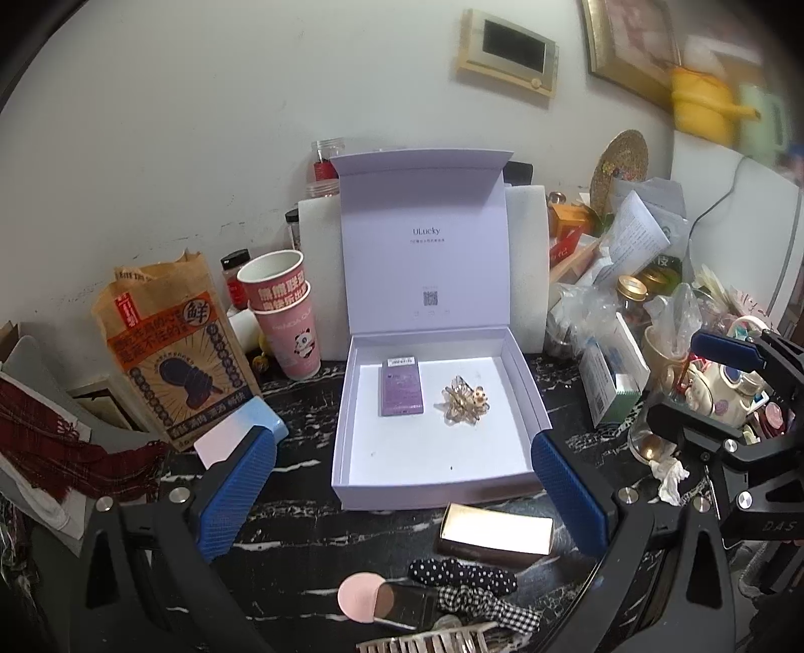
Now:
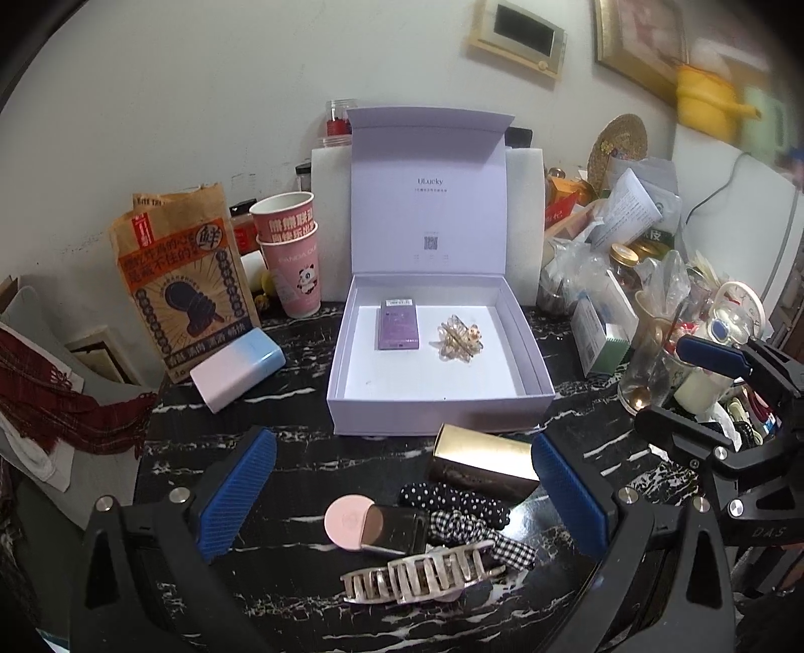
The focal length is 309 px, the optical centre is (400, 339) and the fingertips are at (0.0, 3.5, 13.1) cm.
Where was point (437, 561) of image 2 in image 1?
[444, 638]
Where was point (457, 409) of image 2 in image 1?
[464, 487]
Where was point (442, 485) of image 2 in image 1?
[450, 561]
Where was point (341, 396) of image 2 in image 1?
[345, 479]
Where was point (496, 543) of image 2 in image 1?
[502, 614]
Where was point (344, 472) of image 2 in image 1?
[354, 547]
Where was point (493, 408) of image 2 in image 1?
[500, 483]
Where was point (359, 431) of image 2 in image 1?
[366, 507]
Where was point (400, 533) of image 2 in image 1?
[410, 612]
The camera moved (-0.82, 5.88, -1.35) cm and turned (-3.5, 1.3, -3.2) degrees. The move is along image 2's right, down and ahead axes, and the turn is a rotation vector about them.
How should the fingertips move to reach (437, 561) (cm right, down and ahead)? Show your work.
Match in image 1: (444, 638)
Lens distortion: too large to triangulate
Depth ≈ 17.1 cm
Right of the camera ≈ 2.5 cm
Down from the camera ≈ 15.2 cm
Offset = (right, down, depth) − fingertips = (2.5, 15.2, 17.1) − (0.0, 3.5, 13.1) = (2.5, 11.7, 4.0) cm
Would closing now pinch that exact spot? no
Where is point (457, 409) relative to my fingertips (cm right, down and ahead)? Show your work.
Match in image 1: (464, 487)
Lens distortion: too large to triangulate
Depth ≈ 28.5 cm
Right of the camera ≈ 5.4 cm
Down from the camera ≈ 6.6 cm
Offset = (right, down, depth) − fingertips = (5.4, 6.6, 28.5) − (0.0, 3.5, 13.1) = (5.4, 3.1, 15.4) cm
Would closing now pinch that exact spot? no
